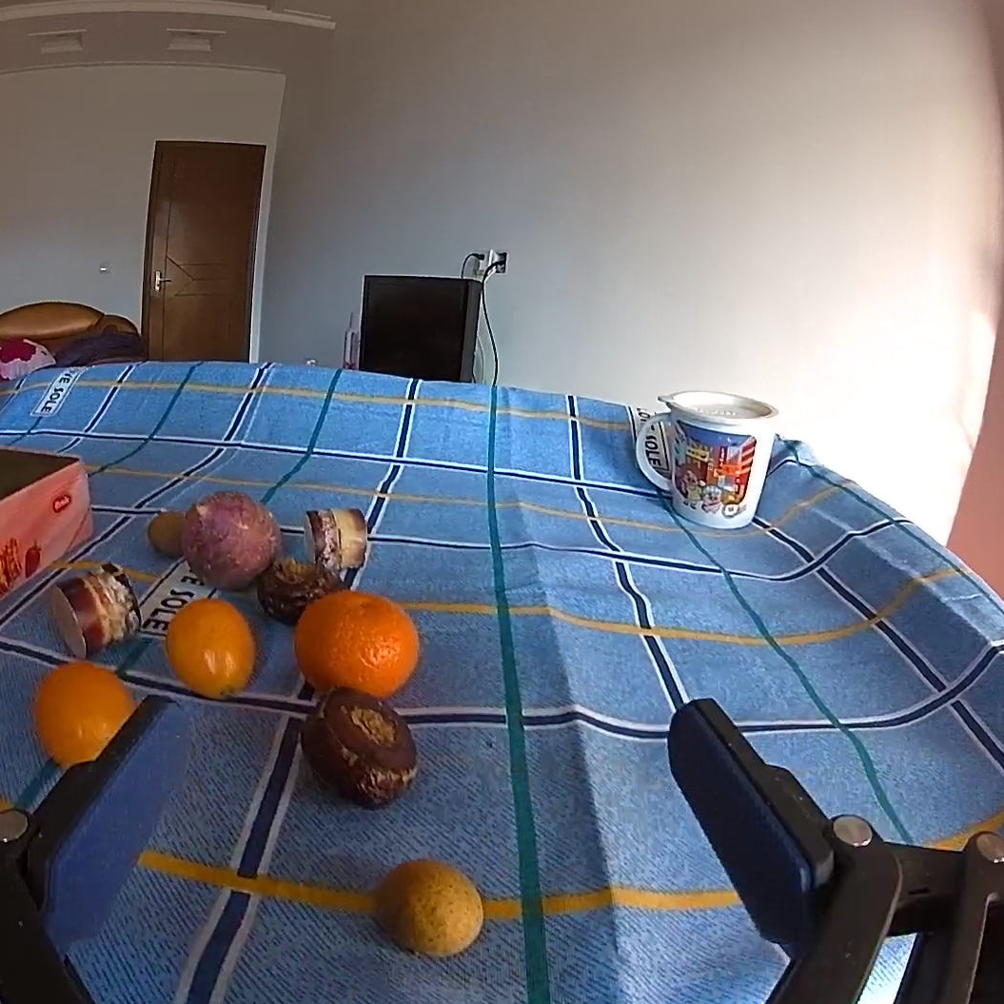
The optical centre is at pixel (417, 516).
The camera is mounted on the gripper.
Where is the mandarin located with respect to the camera? Answer as x, y, z in metres, with axes x right, y down, z forward.
(-0.024, 0.038, 0.200)
Suppose the camera sits at the origin with axes x right, y down, z forward. Where, in metres, is the printed mug?
(0.220, -0.057, 0.412)
